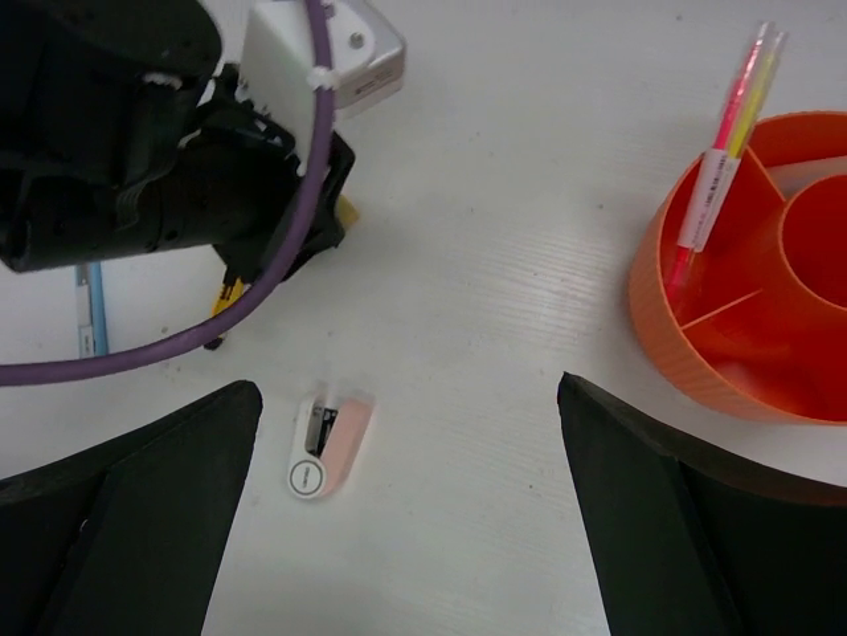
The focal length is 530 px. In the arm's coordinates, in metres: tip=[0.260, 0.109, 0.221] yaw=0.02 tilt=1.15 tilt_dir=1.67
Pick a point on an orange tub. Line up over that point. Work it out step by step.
Orange tub: at (743, 305)
Going straight down, the gripper lands at: (472, 431)
Offset right in the picture ≈ 0.141 m
Offset up in the picture ≈ 0.052 m
Picture right, in the arm's axes = (cos(yaw), sin(yaw)) = (cos(0.02), sin(0.02)) = (1.000, 0.020)
Picture up, in the arm's axes = (-sin(yaw), cos(yaw)) = (-0.020, 1.000)
Move = offset right · picture right + offset up · picture up = 0.141 · (1.000, 0.020) + 0.052 · (-0.020, 1.000) = (0.140, 0.055) m
New position = tip + move = (0.260, 0.109) + (0.140, 0.055) = (0.400, 0.164) m
Length of the move = √(0.140² + 0.055²) = 0.150 m
Lined up before moving (within 0.02 m)? 0.150 ≥ 0.02, so no
